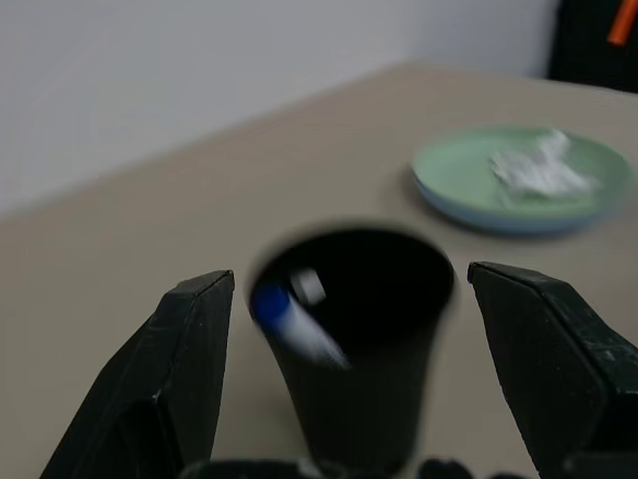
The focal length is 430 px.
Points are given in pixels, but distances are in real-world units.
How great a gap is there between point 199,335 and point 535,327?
60 mm

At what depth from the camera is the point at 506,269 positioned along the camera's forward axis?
9.4cm

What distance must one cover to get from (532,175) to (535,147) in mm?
50

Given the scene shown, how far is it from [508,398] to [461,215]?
0.301 meters

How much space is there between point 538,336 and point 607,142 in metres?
0.489

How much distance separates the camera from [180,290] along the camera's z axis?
0.272ft

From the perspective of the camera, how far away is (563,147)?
42.5 centimetres

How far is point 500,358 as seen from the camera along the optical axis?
9.2 centimetres

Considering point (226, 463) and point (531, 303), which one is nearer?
point (226, 463)

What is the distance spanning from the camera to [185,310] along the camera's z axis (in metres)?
0.075

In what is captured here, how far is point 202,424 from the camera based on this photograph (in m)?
0.075

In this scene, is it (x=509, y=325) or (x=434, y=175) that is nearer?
(x=509, y=325)

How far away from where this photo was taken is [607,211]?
34.9cm

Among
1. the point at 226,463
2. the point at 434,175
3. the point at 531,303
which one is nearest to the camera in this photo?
the point at 226,463

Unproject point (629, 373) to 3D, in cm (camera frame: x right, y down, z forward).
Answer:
(4.5, 1.9, 6.2)

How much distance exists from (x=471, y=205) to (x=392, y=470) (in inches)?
9.01

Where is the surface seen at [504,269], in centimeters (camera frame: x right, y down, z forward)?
(4.0, 0.6, 9.4)

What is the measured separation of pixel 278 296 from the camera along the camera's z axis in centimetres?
18.1

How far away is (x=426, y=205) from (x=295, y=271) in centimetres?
23.7

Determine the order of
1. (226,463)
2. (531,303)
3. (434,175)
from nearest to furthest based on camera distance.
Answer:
(226,463) → (531,303) → (434,175)

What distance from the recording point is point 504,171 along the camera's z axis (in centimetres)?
41.3

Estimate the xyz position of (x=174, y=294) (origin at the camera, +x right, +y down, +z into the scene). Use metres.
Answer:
(-0.027, 0.010, 0.080)
